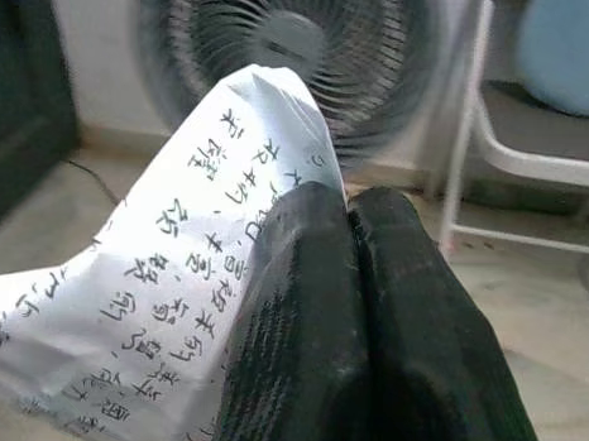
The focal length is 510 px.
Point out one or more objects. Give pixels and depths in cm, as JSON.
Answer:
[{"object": "crumpled paper wrapper", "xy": [151, 315], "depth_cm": 9.0}]

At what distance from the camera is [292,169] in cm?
10.1

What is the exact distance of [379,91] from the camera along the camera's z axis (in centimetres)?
44.2

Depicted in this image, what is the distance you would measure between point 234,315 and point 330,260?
3.5 centimetres

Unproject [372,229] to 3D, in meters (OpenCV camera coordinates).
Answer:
(0.012, 0.001, 0.081)

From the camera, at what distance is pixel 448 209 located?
3.246 feet

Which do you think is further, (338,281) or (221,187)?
(221,187)

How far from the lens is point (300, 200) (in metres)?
0.09

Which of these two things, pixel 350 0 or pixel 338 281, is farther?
pixel 350 0

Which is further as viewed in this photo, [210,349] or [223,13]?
[223,13]

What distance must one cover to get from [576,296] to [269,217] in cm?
115.2

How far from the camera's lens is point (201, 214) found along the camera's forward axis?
0.09 meters

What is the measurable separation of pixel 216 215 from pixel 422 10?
1.234ft

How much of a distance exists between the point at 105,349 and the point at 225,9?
375mm

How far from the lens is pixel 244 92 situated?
97mm

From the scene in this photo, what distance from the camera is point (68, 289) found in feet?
0.28

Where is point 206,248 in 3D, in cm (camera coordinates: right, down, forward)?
(-1.6, 0.5, 9.3)

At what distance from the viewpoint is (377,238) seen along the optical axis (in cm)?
7.7
